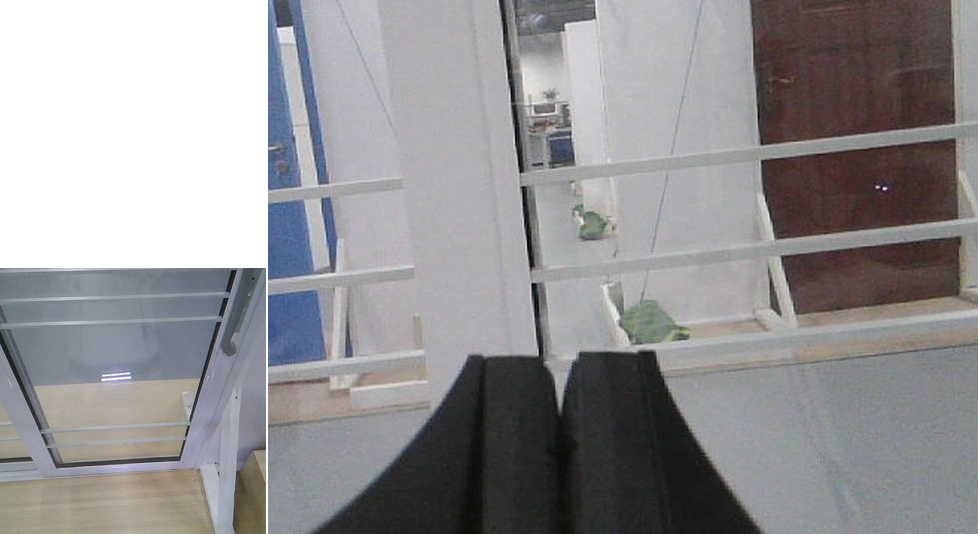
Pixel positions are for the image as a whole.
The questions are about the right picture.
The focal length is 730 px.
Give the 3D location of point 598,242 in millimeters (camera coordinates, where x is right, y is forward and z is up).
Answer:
(-17, 514, 17)

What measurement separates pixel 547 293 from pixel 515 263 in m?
0.030

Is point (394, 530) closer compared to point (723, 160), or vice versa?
point (394, 530)

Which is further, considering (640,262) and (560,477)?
(640,262)

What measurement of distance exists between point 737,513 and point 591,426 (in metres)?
0.020

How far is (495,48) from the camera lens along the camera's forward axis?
20.62 inches

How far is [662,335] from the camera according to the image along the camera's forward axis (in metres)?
0.547

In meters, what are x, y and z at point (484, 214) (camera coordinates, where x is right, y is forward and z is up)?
(-0.091, 0.480, 0.035)

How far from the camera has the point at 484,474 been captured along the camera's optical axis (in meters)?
0.087

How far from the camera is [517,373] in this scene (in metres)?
0.106

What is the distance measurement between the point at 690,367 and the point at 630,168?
0.511ft

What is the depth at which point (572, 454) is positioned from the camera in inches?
3.52

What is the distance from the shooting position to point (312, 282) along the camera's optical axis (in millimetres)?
618

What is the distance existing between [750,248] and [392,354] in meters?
0.309

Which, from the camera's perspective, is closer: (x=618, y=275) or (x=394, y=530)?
(x=394, y=530)

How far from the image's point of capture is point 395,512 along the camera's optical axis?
0.078 metres

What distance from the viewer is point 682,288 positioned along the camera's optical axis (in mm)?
557
